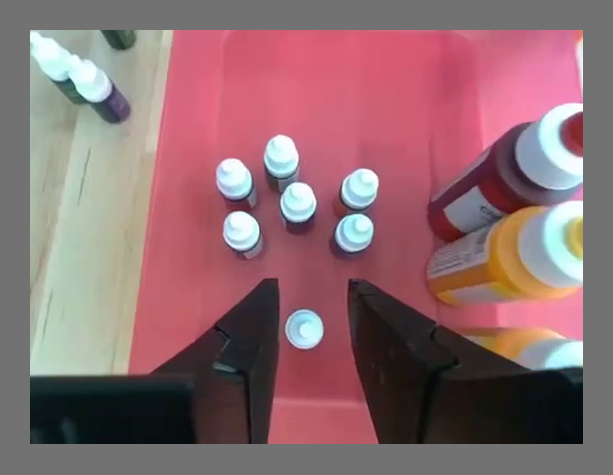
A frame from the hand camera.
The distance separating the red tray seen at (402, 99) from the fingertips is 18 cm.
